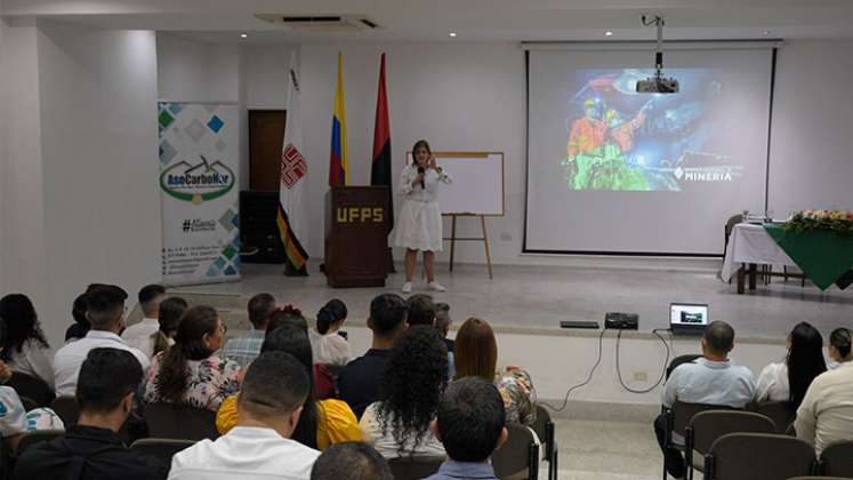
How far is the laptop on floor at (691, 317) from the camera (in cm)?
701.2
